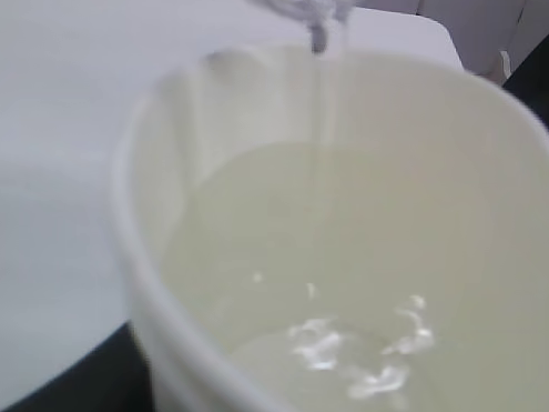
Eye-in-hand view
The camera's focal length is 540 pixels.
> the camera and point <117, 19> less than 300 millimeters apart? Reply YES or NO.
NO.
> Find how much deeper point <397, 37> is than point <109, 133> in this image. Use millimetres. Number only.
146
> How much farther than point <6, 363> is point <10, 187> from the camera? Use millimetres. Number only.
71
> Looking at this photo, would you say point <77, 343> is nearer to the camera than point <27, 221>? Reply YES or NO.
YES.
> Between point <27, 221> and point <397, 37>, how far is it? Use millimetres. Number only.
340
